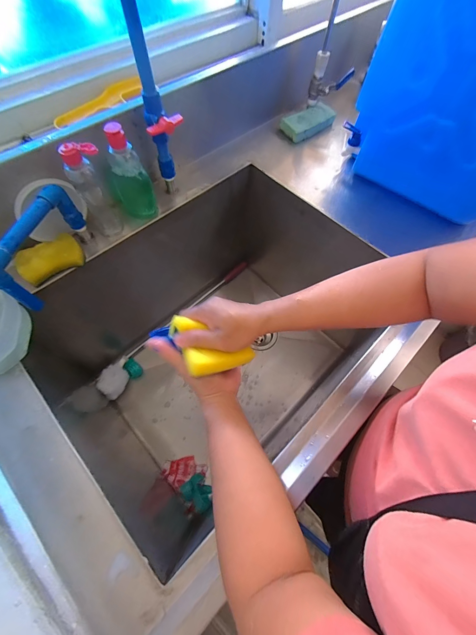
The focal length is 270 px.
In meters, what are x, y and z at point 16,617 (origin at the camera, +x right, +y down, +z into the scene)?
(-0.210, 0.285, 0.259)

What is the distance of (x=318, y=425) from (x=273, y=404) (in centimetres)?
40.2

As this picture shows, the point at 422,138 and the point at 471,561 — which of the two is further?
the point at 422,138

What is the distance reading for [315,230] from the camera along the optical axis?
62.9 cm

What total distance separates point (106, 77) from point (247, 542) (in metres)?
0.721

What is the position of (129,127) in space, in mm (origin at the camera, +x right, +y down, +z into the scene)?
(-192, -338, 483)

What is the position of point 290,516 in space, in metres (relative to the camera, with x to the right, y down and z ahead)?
(0.055, 0.209, 0.287)

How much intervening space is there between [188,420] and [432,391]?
61.2 cm

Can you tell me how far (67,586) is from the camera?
301 mm

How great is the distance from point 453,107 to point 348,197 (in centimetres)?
22.0

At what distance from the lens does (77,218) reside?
1.546 ft

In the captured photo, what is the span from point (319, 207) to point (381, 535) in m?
0.555

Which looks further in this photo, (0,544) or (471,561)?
(0,544)

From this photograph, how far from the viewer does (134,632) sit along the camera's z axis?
0.281 meters

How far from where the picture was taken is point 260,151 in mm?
656

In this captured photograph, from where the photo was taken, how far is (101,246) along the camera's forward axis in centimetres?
53.3

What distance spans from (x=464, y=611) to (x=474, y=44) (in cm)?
60.6

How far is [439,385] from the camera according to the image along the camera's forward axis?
0.225m

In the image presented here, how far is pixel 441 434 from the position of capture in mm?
218

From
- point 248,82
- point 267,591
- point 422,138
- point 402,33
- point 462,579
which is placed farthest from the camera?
point 248,82

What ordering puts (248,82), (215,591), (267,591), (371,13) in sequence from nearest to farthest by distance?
(267,591) < (215,591) < (248,82) < (371,13)

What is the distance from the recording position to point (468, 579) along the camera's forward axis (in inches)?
5.48

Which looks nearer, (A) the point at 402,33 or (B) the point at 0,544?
(B) the point at 0,544
